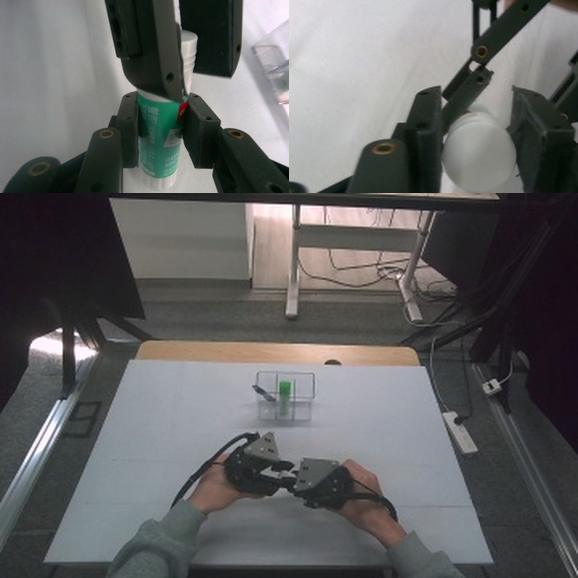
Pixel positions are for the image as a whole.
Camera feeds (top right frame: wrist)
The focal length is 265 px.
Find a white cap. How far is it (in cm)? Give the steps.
Pixel: (477, 154)
Edges: (453, 181), (502, 128)
Apparent size = √((502 - 453)² + (181 - 128)²) = 72 px
Actual size ≈ 2.2 cm
Distance from the camera = focal length · actual size / apparent size = 265 · 2.2 / 72 = 8.1 cm
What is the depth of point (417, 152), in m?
0.07
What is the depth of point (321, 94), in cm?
20.3
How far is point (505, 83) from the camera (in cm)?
22.1
